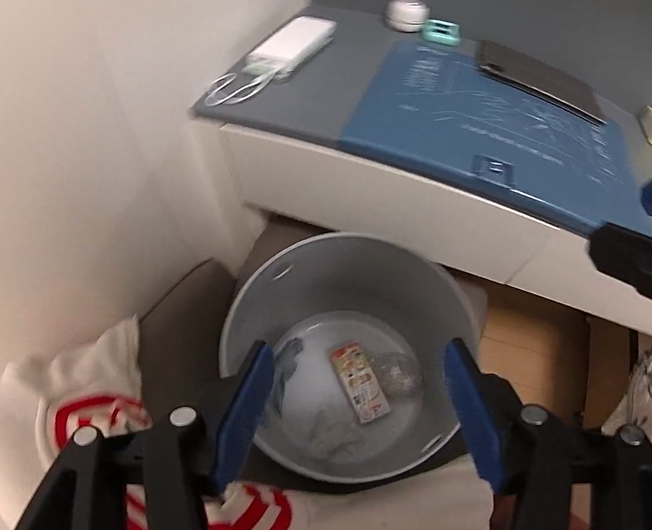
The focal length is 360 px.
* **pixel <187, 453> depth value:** 2.8 inches
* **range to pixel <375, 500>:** 9.6 inches
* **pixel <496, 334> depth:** 39.9 inches
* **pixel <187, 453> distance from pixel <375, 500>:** 9.5 inches
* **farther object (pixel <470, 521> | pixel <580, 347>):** Pixel <580, 347>
